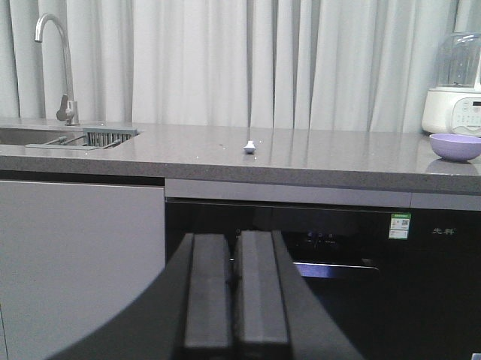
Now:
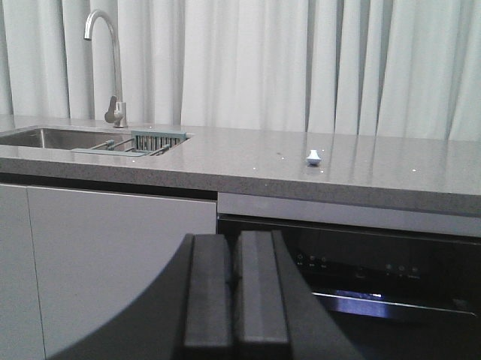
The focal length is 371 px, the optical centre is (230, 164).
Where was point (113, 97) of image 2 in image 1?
[65, 96]
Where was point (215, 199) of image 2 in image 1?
[162, 185]
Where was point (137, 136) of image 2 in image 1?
[89, 133]
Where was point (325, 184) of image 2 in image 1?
[256, 167]
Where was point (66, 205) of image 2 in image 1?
[22, 195]
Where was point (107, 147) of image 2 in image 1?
[60, 143]
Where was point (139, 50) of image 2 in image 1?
[89, 51]
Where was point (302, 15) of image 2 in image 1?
[241, 21]
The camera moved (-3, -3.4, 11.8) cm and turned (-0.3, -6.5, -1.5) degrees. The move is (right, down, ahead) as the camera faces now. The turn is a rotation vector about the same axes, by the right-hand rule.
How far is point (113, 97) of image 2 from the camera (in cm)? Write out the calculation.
Match in image 1: (65, 96)
Lens distortion: small
With the camera's turn undone = (65, 96) rotated by (0.3, 6.5, 1.5) degrees = (115, 93)
Parallax in y = 93 - 97 = -4 px, too small to triangulate
Estimated depth ~ 126.0 cm
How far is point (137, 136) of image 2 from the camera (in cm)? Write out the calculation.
Match in image 1: (89, 133)
Lens distortion: small
With the camera's turn undone = (89, 133) rotated by (0.3, 6.5, 1.5) degrees = (136, 129)
Parallax in y = 129 - 136 = -7 px, too small to triangulate
Estimated depth ~ 130.2 cm
